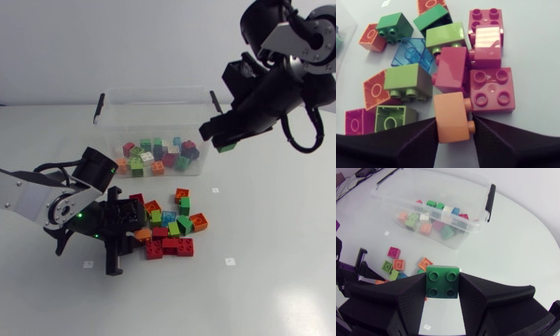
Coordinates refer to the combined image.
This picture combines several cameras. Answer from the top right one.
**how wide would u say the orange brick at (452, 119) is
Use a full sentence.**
The orange brick at (452, 119) measures 2.1cm across.

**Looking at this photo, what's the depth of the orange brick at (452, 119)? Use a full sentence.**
The depth at the orange brick at (452, 119) is 9.1cm.

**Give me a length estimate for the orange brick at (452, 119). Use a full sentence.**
At full length, the orange brick at (452, 119) measures close to 3.2cm.

